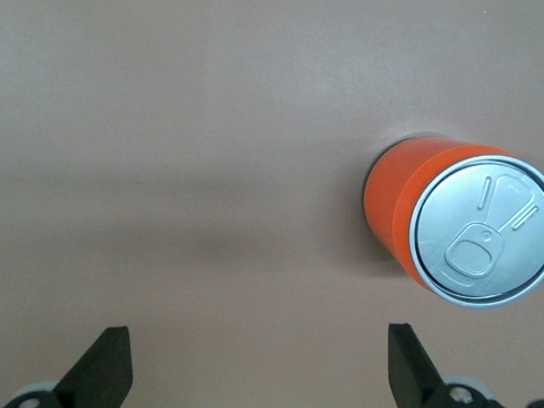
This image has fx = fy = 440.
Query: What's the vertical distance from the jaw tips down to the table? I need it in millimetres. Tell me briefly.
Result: The drop is 484 mm.
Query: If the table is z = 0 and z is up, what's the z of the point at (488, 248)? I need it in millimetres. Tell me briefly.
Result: It's 204 mm up.
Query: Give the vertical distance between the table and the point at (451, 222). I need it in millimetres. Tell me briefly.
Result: It's 202 mm up.
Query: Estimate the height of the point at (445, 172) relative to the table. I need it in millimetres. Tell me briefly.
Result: It's 201 mm up.
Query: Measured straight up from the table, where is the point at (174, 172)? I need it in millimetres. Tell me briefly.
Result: Its height is 0 mm.
